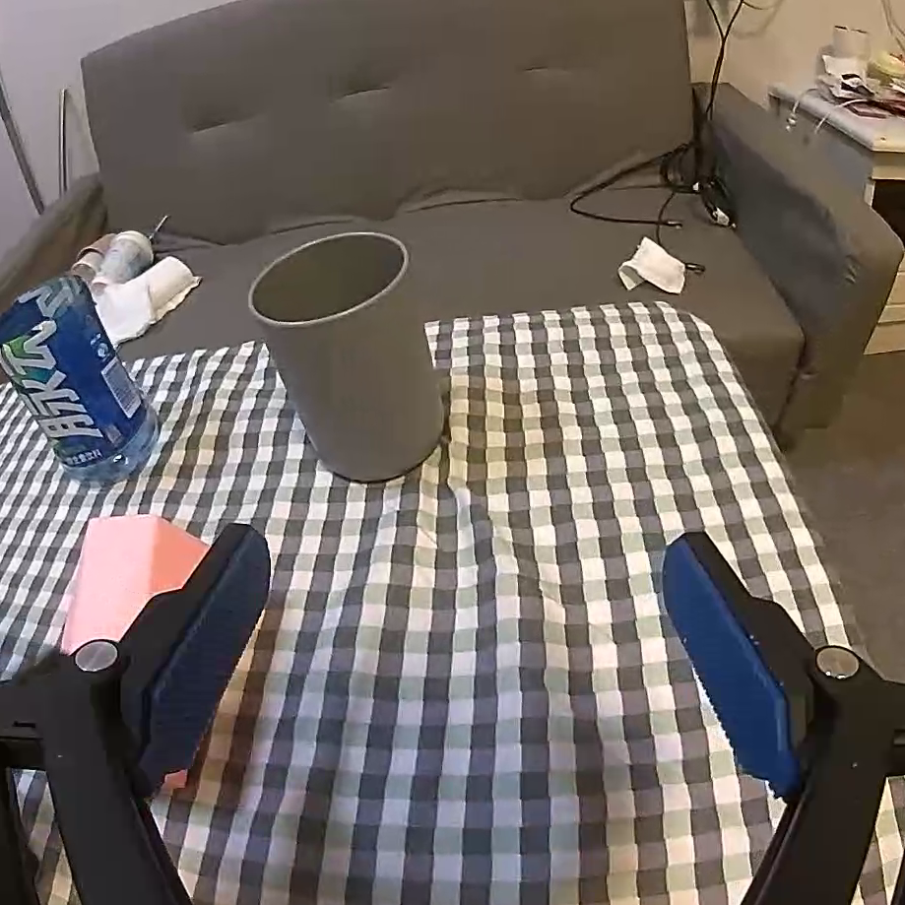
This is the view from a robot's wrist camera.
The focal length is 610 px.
Could a parallel gripper set to 1.8 inches close around the grey cup? Answer yes or no.
Answer:
No.
I want to know how far the grey cup is from the camera.
Answer:
10 inches.
What does the grey cup measure lengthwise?
Answer:
5 inches.
